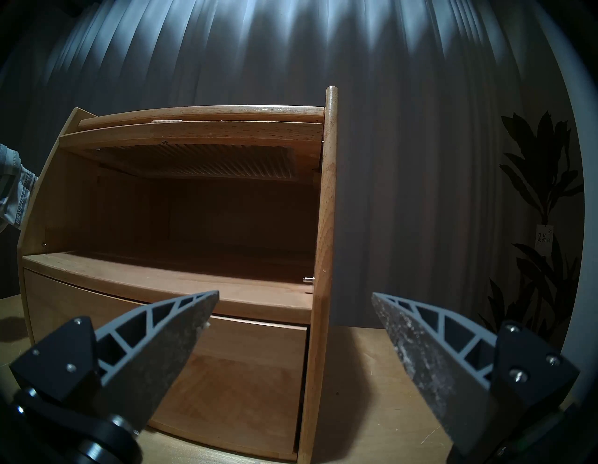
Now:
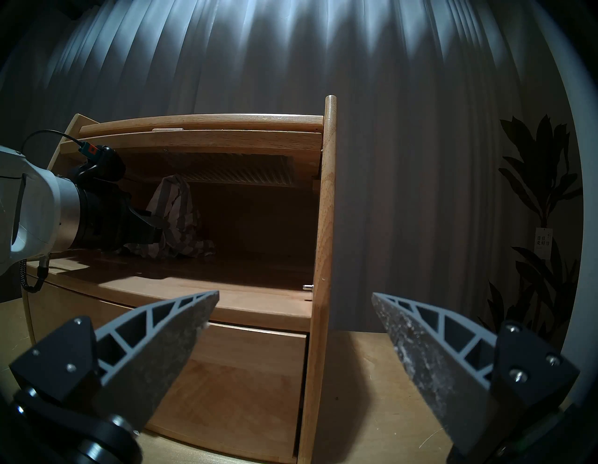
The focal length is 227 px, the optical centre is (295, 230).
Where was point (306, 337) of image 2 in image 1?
[306, 329]
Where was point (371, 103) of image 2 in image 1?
[372, 98]
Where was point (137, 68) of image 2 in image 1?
[137, 64]
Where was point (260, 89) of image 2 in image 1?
[260, 85]
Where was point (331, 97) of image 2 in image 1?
[332, 88]
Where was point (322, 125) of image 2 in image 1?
[322, 116]
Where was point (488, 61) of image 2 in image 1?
[489, 58]
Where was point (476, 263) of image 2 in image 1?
[477, 260]
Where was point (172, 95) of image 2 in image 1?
[172, 91]
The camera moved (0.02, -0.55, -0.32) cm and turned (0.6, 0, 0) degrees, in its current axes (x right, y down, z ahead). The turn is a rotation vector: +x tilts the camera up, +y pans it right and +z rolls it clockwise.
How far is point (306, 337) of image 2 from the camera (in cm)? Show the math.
Same point in image 1: (306, 329)
Lens distortion: small
Without the rotation = (306, 329) rotated by (-0.6, 0, 0) degrees = (306, 332)
Shift in y = 332 - 337 = -5 px, too small to triangulate
Depth by eye ≈ 18.0 cm
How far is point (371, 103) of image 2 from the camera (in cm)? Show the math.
Same point in image 1: (372, 98)
Lens distortion: too large to triangulate
Depth by eye ≈ 105.8 cm
